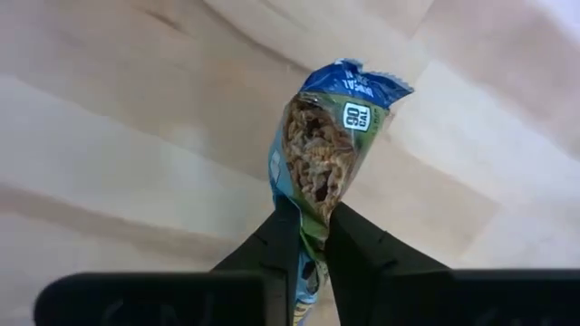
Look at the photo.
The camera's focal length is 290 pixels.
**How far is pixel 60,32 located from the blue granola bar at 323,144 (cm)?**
About 10.3cm apart.

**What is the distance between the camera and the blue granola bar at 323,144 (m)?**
Roughly 0.089m from the viewpoint.

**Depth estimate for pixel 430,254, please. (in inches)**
The camera is 7.0in from pixel 430,254.

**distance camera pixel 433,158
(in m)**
The camera is 0.153m from pixel 433,158.

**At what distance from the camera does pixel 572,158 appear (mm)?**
Approximately 169mm.

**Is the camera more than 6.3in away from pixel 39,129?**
No.

